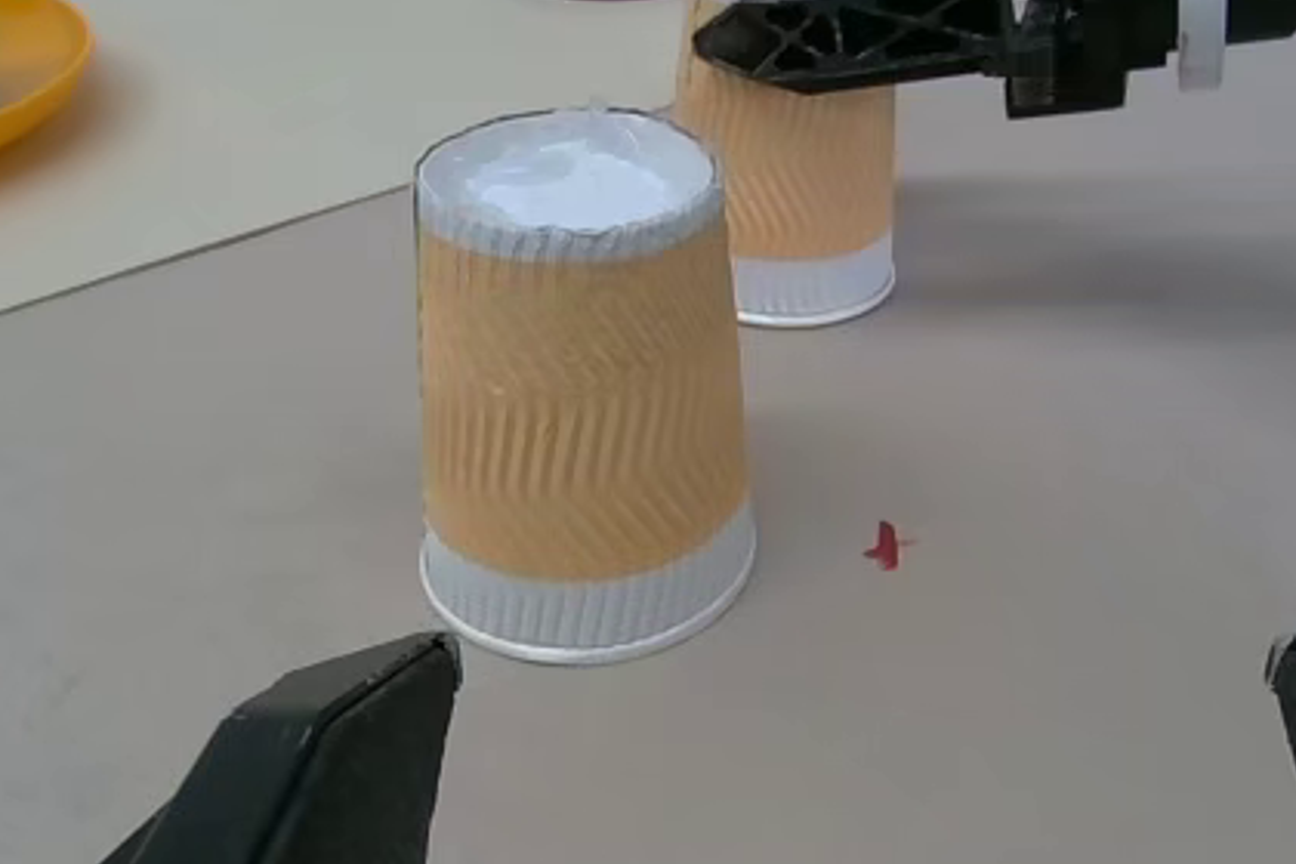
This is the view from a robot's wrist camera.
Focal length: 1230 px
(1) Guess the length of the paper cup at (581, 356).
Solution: 10.2 centimetres
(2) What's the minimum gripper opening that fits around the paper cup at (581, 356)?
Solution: 5.8 centimetres
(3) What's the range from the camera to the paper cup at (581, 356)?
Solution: 20.6 centimetres
